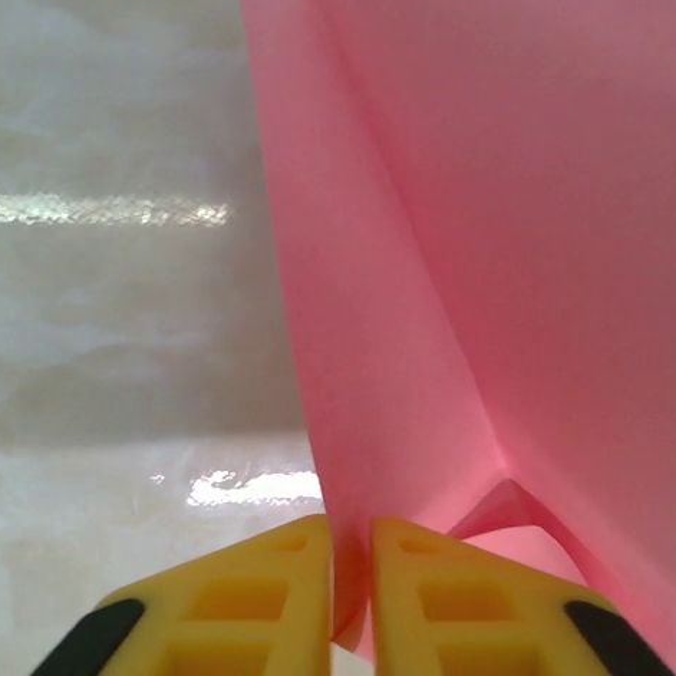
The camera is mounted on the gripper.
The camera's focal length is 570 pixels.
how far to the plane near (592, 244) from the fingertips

Something like 7.0 centimeters.

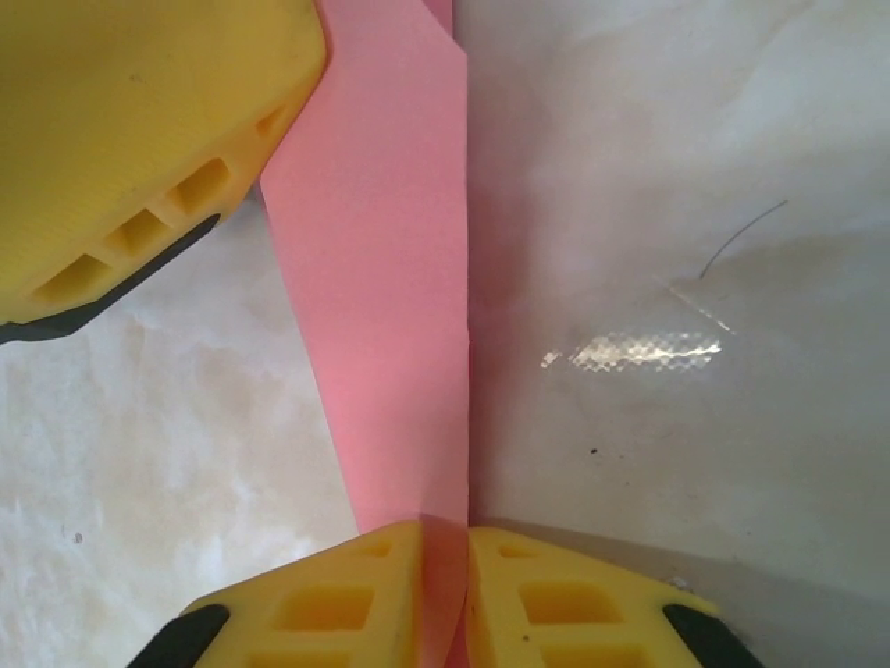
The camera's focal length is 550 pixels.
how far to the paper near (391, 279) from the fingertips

Something like 4.7 centimeters.

